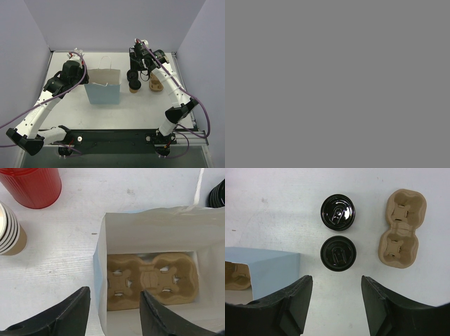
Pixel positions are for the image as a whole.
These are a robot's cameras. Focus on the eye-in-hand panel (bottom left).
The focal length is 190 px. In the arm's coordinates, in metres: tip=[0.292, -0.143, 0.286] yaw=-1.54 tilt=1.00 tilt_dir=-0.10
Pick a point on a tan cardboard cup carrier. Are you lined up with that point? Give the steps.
Tan cardboard cup carrier: pixel (151, 279)
Where the gripper would land if lowered straight down: (95, 290)
Error right in the image ≈ 0.112 m
Error up in the image ≈ 0.024 m
Image right, in the arm's axes = (cos(yaw), sin(yaw)) = (cos(-1.54), sin(-1.54)) = (0.031, -1.000)
Image up, in the arm's axes = (-sin(yaw), cos(yaw)) = (1.000, 0.031)
Move = error right × image right + error up × image up = 0.112 × (0.031, -1.000) + 0.024 × (1.000, 0.031) = (0.027, -0.111) m
Target = tip + move = (0.292, -0.143) + (0.027, -0.111) = (0.319, -0.254) m
Distance to move = √(0.027² + (-0.111)²) = 0.114 m
Lined up (within 0.02 m)? 0.114 ≥ 0.02, so no
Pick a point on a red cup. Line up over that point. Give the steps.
Red cup: pixel (26, 175)
Where the gripper would land if lowered straight down: (95, 290)
Error right in the image ≈ -0.112 m
Error up in the image ≈ 0.169 m
Image right, in the arm's axes = (cos(yaw), sin(yaw)) = (cos(-1.54), sin(-1.54)) = (0.031, -1.000)
Image up, in the arm's axes = (-sin(yaw), cos(yaw)) = (1.000, 0.031)
Move = error right × image right + error up × image up = -0.112 × (0.031, -1.000) + 0.169 × (1.000, 0.031) = (0.166, 0.117) m
Target = tip + move = (0.292, -0.143) + (0.166, 0.117) = (0.458, -0.026) m
Distance to move = √(0.166² + 0.117²) = 0.203 m
Already lined up (within 0.02 m)? 0.203 ≥ 0.02, so no
